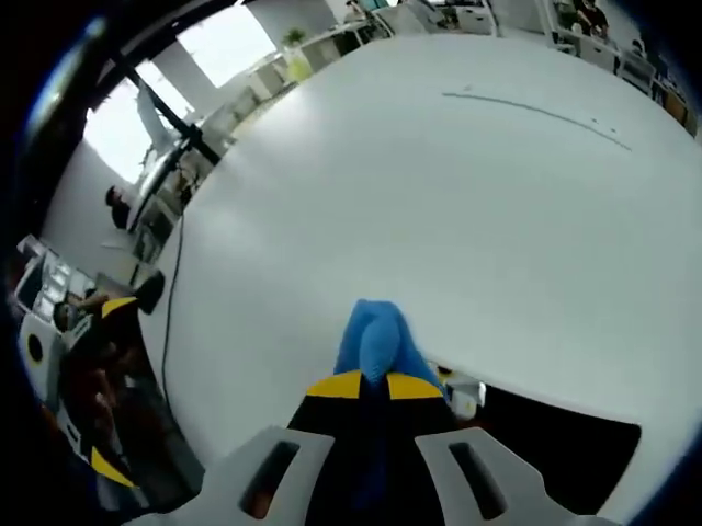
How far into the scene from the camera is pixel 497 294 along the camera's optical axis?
13.3 cm

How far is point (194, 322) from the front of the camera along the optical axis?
22.7 centimetres

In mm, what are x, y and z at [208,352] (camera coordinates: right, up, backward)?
(-168, -92, -199)

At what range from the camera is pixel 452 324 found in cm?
13.6

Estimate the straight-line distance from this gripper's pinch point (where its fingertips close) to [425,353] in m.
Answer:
0.028

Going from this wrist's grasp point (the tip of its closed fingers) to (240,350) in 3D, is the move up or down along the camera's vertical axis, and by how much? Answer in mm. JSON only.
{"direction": "down", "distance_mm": 21}

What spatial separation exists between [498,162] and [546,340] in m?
0.158

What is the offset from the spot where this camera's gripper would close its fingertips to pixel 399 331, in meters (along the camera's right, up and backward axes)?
(0.008, 0.021, 0.007)

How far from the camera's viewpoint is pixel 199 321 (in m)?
0.224

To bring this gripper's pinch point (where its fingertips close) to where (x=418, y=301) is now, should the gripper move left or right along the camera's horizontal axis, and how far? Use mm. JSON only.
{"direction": "right", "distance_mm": 25}

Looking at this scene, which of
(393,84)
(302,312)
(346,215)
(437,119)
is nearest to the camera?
(302,312)

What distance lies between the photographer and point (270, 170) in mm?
296

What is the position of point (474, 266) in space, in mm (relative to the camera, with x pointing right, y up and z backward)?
(76, 1, -146)

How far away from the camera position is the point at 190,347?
21.3 cm

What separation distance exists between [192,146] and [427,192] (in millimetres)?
766

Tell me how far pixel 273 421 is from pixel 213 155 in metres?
0.813

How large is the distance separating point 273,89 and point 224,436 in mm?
4903

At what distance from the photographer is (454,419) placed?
0.066 meters

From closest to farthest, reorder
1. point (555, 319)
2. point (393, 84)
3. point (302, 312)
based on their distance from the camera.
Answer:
point (555, 319) < point (302, 312) < point (393, 84)

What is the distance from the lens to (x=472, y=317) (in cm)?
13.3

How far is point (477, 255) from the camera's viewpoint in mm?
148

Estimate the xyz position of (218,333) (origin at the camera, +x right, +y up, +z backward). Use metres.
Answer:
(-0.152, -0.069, -0.203)

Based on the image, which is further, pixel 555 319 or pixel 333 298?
pixel 333 298

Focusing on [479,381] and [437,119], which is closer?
[479,381]

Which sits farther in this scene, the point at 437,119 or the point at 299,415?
the point at 437,119

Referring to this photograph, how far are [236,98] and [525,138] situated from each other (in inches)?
193.19

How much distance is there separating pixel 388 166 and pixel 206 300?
0.257 metres
